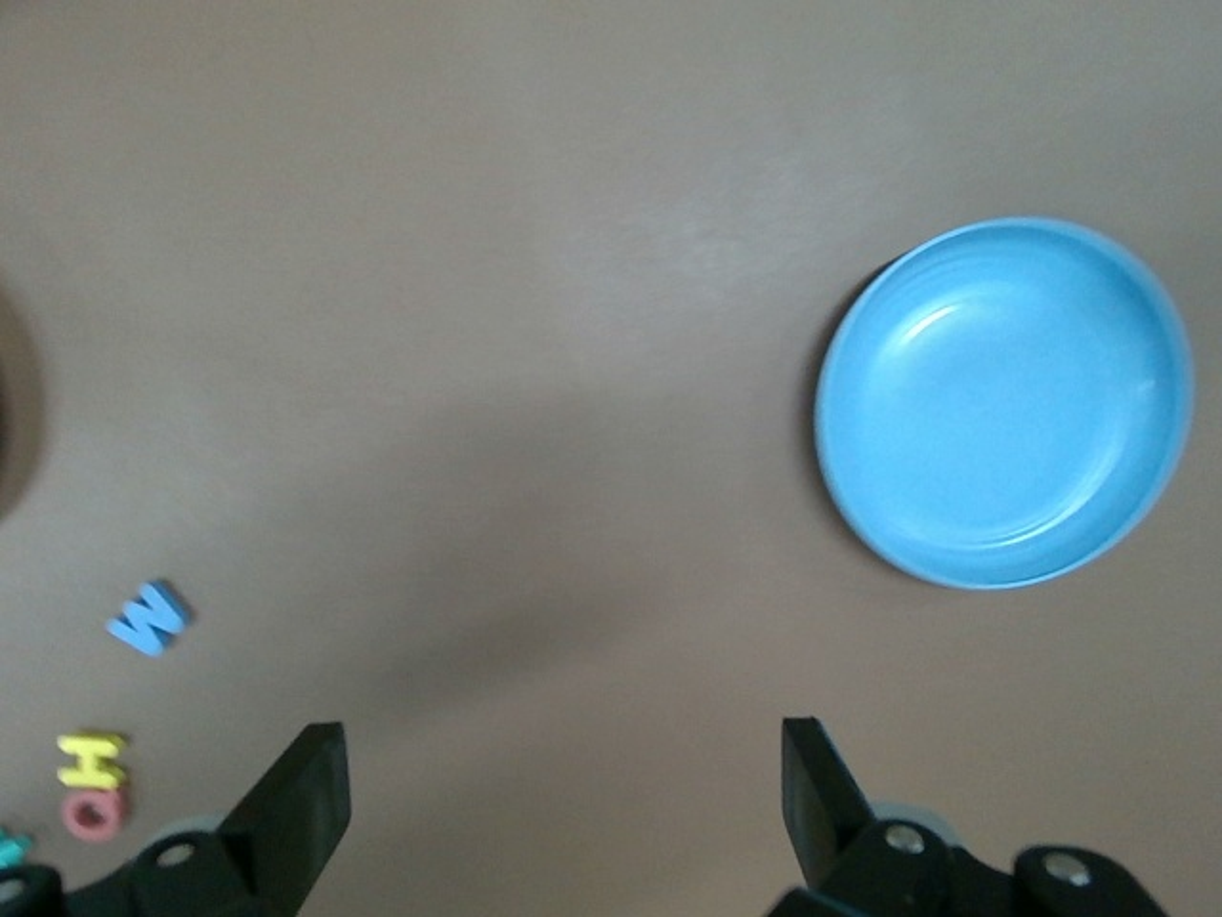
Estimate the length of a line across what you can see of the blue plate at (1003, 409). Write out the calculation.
Real span ≈ 19.7 cm
Opposite edges: (1003, 220), (1003, 587)
Span in the image = 587 − 220 = 367 px
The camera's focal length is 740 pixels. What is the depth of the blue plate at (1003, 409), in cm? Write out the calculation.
Distance from the camera = focal length × real span ÷ span in the image = 740 × 19.7 ÷ 367 = 39.7 cm
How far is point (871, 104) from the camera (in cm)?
39.3
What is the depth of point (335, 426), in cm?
41.3
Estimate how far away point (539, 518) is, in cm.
42.2
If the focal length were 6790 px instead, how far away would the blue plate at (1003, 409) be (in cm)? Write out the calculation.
Distance from the camera = focal length × real span ÷ span in the image = 6790 × 19.7 ÷ 367 = 364.5 cm
